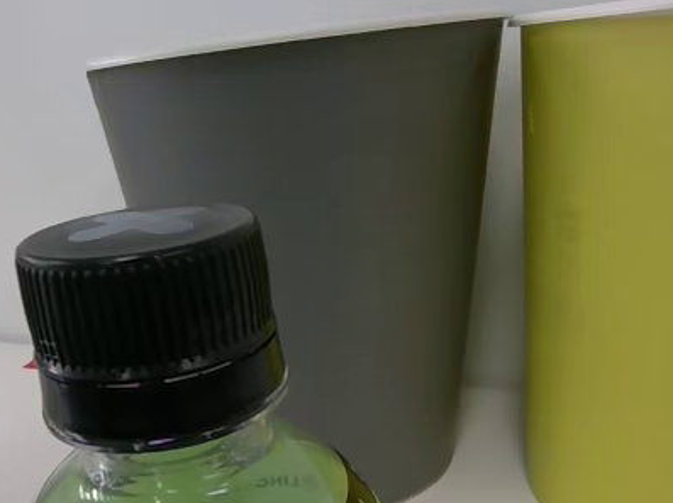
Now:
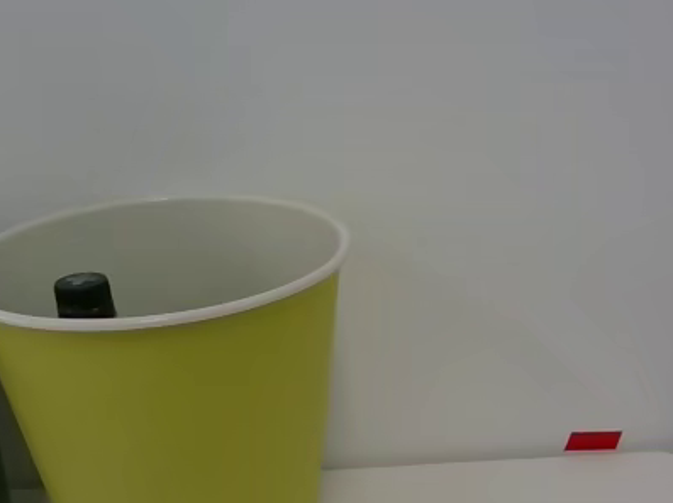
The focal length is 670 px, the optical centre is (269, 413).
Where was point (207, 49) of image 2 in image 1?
out of view
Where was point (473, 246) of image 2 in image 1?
out of view
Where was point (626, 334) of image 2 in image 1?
out of view
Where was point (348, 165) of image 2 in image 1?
out of view
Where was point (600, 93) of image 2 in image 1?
out of view
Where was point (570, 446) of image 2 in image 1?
out of view
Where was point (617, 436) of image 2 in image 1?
out of view
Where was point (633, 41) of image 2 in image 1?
out of view
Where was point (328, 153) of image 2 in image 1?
out of view
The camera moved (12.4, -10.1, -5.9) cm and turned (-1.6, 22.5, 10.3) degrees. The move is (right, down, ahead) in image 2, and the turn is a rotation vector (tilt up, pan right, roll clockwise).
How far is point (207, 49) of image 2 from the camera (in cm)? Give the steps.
Match in image 1: out of view, so can't triangulate
Depth by eye: about 39.7 cm
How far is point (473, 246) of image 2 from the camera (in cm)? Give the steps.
Match in image 1: out of view, so can't triangulate
Depth by eye: about 46.4 cm
